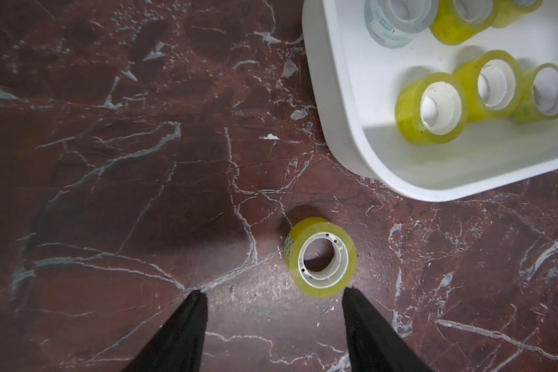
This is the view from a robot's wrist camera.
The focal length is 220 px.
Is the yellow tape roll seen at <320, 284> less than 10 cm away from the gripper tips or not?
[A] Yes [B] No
A
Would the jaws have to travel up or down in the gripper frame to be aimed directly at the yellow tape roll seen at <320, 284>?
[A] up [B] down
B
